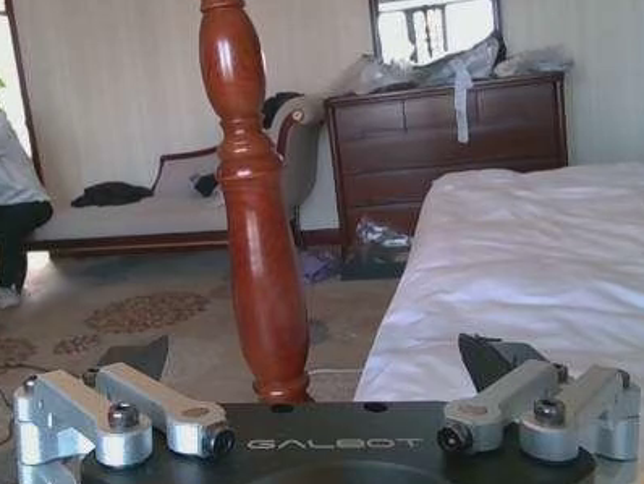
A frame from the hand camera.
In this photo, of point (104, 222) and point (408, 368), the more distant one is point (104, 222).
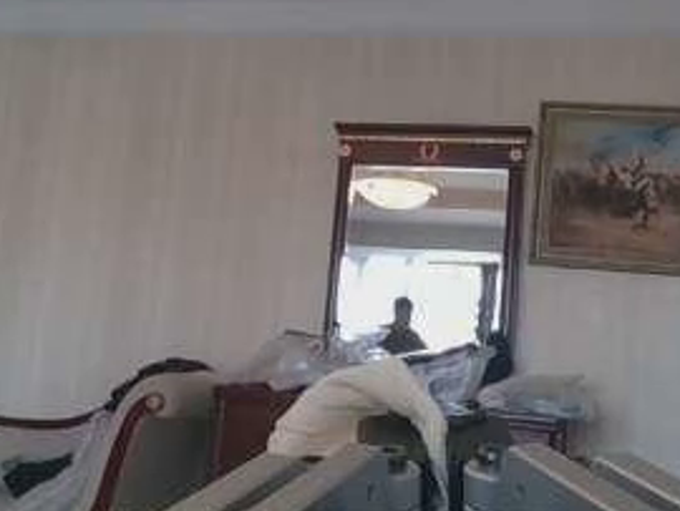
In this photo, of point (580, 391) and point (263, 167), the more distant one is point (263, 167).
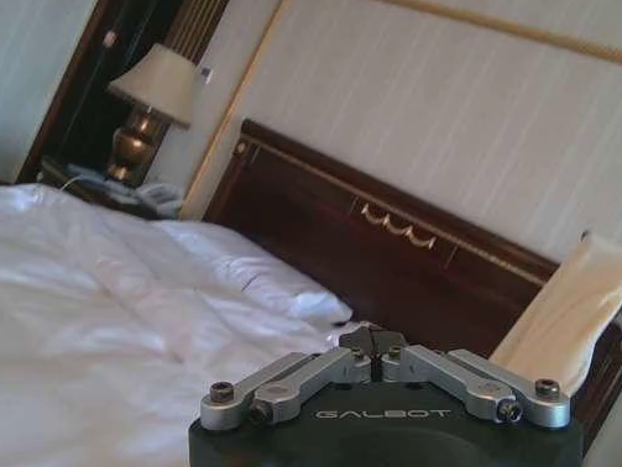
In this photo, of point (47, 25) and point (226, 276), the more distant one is point (47, 25).
